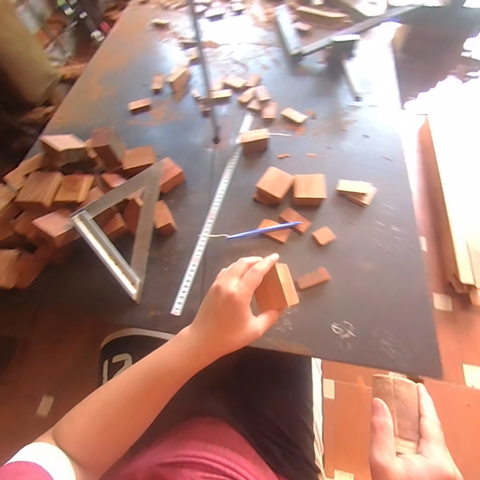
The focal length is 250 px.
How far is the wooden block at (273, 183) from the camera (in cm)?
48.9
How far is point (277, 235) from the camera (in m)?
0.455
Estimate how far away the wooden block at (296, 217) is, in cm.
46.4
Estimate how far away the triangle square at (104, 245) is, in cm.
43.8
